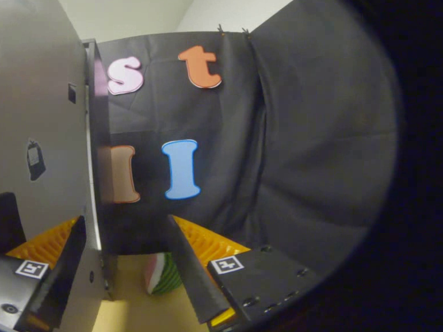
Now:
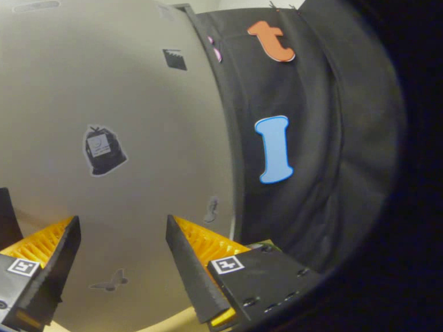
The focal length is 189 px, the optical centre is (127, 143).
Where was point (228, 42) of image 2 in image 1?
[155, 67]
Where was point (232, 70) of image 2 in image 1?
[150, 94]
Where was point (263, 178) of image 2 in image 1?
[168, 194]
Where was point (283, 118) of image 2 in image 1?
[192, 142]
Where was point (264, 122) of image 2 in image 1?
[171, 144]
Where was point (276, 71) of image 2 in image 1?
[194, 97]
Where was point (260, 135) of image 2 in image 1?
[167, 156]
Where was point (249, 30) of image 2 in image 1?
[180, 55]
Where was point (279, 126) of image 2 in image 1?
[187, 149]
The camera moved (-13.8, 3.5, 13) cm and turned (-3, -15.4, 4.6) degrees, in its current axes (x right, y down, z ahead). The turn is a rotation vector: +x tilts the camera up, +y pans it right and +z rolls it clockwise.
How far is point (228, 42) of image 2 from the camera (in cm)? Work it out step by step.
Same point in image 1: (155, 67)
Lens distortion: too large to triangulate
Depth ≈ 64.1 cm
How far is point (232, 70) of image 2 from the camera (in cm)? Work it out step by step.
Same point in image 1: (150, 94)
Lens distortion: too large to triangulate
Depth ≈ 64.9 cm
